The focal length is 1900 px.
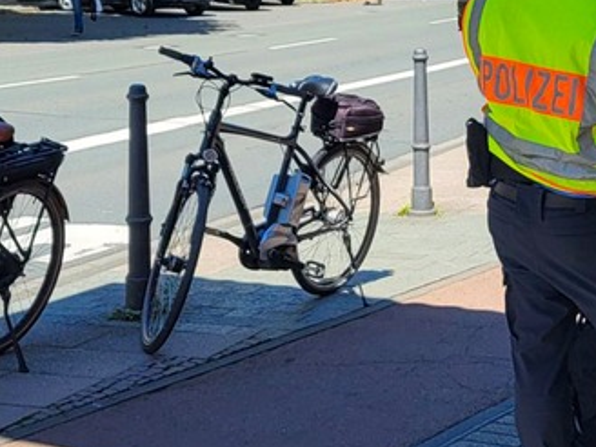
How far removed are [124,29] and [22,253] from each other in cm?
2816

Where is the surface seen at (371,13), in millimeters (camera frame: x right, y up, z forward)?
(1591, 4535, 41171)

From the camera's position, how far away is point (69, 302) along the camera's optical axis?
30.9 feet

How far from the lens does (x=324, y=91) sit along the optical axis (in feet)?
28.6

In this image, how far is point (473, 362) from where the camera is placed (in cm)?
781

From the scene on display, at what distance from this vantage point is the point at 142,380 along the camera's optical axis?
7.59 metres

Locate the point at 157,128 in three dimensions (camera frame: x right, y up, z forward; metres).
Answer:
(-1.30, 0.88, 17.54)

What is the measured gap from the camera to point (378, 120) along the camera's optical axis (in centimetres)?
920

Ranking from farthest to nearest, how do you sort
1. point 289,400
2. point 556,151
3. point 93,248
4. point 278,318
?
point 93,248
point 278,318
point 289,400
point 556,151

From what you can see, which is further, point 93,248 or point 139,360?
point 93,248

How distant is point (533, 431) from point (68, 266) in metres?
5.72

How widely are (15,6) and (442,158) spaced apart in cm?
3040

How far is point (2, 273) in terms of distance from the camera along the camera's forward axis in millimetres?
7718

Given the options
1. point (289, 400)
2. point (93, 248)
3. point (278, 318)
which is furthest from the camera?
point (93, 248)

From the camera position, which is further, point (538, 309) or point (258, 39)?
point (258, 39)

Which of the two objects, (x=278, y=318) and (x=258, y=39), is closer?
(x=278, y=318)

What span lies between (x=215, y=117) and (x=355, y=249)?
1636 millimetres

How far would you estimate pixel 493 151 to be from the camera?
5.14 metres

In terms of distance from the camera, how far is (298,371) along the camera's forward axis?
773 centimetres

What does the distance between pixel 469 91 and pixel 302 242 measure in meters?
13.1

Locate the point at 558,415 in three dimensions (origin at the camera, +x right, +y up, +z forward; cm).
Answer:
(72, -53, 520)

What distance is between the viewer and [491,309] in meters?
8.90

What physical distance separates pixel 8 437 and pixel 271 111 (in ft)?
37.6
